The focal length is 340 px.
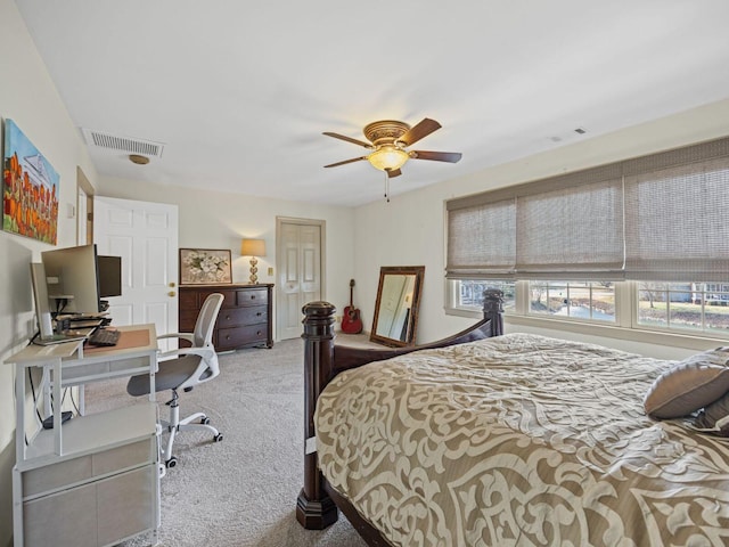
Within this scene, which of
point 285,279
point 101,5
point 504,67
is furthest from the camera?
point 285,279

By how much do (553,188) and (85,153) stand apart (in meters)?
4.56

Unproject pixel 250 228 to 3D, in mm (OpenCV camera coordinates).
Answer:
(-1803, -709, 5316)

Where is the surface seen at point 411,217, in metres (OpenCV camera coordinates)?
(0.71, -0.84, 5.06)

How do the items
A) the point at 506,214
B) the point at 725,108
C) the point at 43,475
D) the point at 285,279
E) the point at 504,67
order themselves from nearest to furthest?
the point at 43,475 < the point at 504,67 < the point at 725,108 < the point at 506,214 < the point at 285,279

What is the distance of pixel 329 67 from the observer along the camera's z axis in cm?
197

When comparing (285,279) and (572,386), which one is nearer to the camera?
(572,386)

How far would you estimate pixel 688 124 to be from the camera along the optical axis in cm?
250

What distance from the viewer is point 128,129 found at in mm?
2859

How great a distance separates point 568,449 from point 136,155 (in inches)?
164

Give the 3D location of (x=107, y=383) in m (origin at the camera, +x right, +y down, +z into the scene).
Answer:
(-2.70, 1.16, 3.55)

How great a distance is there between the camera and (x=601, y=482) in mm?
759

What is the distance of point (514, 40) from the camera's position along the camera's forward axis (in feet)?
5.75

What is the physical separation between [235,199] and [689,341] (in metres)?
5.42

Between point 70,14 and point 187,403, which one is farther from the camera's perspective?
point 187,403

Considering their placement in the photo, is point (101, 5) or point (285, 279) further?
point (285, 279)

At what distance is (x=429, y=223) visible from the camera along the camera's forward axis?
15.5 feet

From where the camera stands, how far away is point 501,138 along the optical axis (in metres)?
3.03

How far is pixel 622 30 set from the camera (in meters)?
1.67

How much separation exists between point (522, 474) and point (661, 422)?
55cm

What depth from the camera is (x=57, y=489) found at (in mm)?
1312

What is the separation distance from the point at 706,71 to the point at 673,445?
2351mm

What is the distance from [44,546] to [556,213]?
401cm
